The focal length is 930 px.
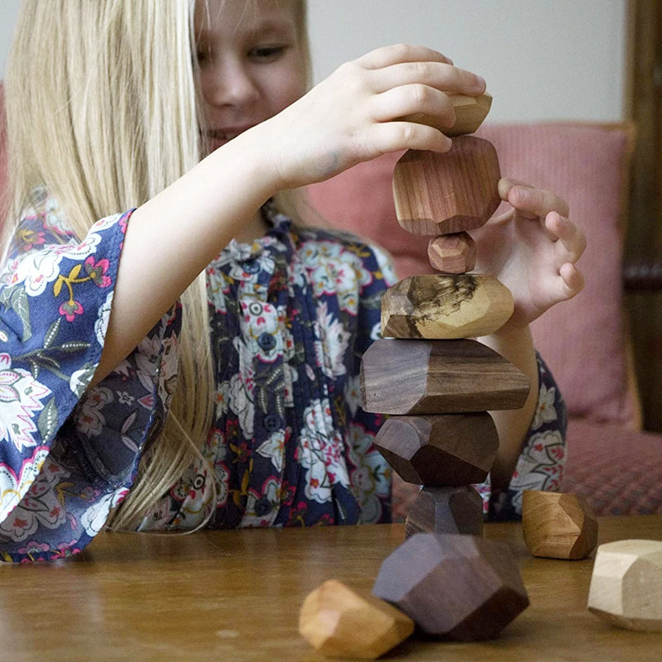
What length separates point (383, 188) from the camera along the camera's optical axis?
1.50 metres

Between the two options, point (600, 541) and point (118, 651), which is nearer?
point (118, 651)

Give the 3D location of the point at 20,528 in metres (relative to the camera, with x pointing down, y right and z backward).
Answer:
(0.13, -0.20, -0.59)

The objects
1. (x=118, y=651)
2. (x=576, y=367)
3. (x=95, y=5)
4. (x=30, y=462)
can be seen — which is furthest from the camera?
(x=576, y=367)

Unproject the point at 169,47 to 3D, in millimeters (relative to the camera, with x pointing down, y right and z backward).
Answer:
(-240, -137, -785)

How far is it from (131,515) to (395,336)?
12.6 inches

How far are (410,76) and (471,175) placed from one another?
7 cm

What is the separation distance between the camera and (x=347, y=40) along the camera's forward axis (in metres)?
1.76

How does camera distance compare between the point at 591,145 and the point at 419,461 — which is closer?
the point at 419,461

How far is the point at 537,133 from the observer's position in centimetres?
164

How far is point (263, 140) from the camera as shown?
0.56 metres

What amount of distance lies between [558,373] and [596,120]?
27.8 inches

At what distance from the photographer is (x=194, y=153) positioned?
0.80m

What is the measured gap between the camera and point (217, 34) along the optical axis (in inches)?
31.0

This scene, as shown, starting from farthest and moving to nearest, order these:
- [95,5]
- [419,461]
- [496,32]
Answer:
[496,32]
[95,5]
[419,461]

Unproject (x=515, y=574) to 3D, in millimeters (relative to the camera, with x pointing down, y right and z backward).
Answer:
(98, 74, -371)

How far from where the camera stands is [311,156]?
542 mm

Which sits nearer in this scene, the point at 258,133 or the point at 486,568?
the point at 486,568

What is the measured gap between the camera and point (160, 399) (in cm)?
65

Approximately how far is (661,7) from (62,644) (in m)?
1.96

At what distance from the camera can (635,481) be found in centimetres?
109

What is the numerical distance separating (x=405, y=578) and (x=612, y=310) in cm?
130

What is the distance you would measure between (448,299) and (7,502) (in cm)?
31
